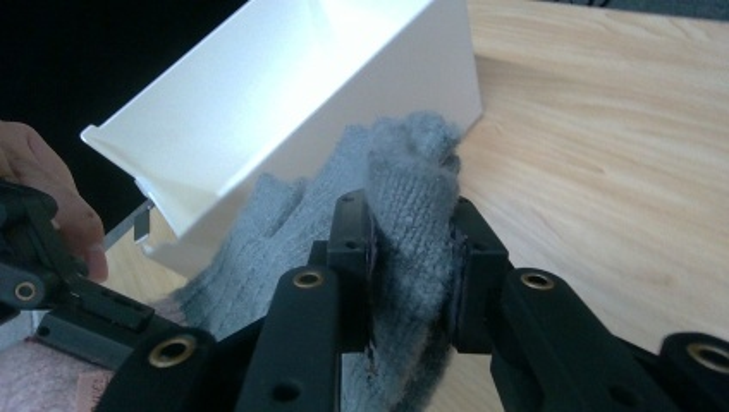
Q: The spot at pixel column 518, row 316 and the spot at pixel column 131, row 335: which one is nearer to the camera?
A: the spot at pixel column 518, row 316
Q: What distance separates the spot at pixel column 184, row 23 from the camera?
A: ~0.810 m
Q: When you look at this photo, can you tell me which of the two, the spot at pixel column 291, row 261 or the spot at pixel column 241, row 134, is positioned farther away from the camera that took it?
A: the spot at pixel column 241, row 134
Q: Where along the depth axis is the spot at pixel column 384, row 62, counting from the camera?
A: ~0.252 m
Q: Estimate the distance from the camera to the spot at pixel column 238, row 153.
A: ~0.438 m
